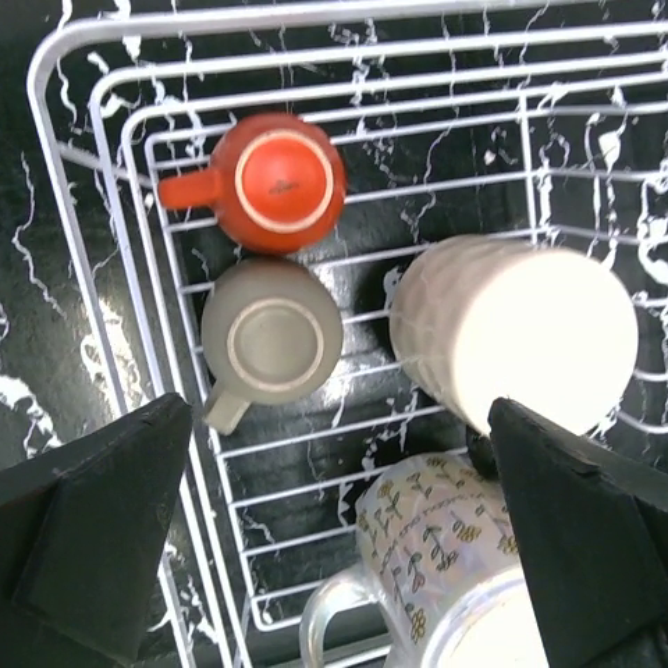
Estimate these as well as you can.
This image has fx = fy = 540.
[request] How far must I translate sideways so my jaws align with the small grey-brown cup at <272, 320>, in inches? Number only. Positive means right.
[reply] -1.2
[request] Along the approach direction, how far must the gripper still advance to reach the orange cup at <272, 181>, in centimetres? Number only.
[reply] 10.1
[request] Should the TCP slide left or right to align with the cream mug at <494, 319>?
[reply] right
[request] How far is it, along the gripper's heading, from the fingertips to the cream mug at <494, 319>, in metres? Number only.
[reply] 0.058
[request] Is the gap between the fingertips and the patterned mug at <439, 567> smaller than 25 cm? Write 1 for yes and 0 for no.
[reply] 1
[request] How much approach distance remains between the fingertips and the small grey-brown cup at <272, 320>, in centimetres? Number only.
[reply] 6.8
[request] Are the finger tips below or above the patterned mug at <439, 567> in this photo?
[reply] above
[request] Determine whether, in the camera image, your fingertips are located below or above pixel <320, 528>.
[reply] above
